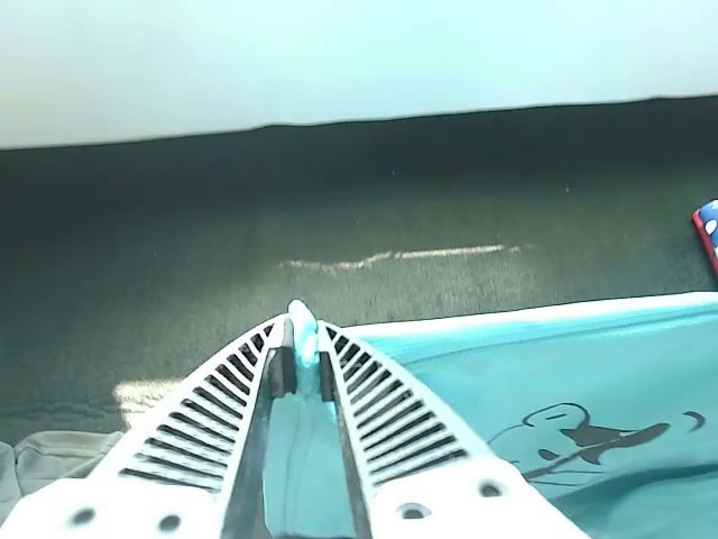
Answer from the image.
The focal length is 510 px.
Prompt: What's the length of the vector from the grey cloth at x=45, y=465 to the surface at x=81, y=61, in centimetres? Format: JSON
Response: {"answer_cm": 36.1}

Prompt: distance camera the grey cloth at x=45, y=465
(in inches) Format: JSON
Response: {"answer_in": 15.4}

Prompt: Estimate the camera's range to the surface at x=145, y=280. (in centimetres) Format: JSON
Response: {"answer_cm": 50.5}

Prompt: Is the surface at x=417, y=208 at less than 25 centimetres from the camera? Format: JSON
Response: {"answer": false}

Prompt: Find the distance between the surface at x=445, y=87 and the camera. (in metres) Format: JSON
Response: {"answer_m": 0.500}

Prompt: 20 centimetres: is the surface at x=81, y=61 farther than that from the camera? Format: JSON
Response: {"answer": true}

